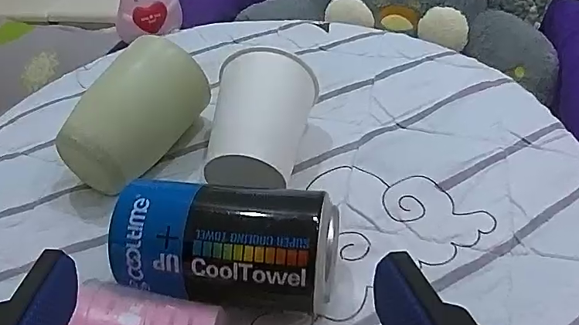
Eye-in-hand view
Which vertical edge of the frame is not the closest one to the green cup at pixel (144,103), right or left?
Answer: Right
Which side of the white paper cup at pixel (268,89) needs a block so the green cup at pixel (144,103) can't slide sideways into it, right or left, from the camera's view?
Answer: Left
